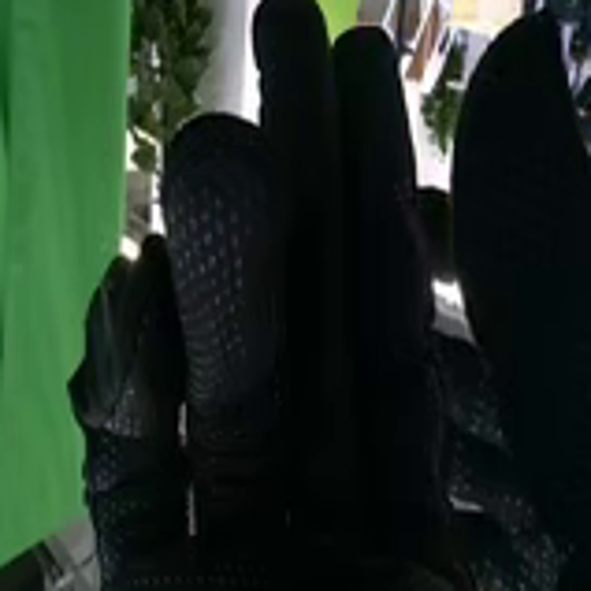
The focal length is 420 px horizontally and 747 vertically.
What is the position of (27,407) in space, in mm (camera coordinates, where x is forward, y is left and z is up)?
(1130, 748, -175)

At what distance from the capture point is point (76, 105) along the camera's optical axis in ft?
3.49

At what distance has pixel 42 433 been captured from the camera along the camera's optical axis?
3.850ft

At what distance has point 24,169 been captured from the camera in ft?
3.31

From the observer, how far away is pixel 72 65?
40.90 inches

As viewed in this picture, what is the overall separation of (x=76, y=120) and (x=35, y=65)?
11.6cm

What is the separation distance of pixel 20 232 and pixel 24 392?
262 mm

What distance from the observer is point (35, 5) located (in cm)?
96.1

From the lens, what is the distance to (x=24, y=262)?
1050mm

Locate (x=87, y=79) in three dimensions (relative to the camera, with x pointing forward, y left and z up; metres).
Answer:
(1.070, 0.539, 0.313)

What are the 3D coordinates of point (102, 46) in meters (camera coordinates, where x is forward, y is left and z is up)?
(1.084, 0.506, 0.365)

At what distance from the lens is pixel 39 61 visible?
0.99 m

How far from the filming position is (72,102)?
105.3 cm

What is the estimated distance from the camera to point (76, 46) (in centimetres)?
104.0
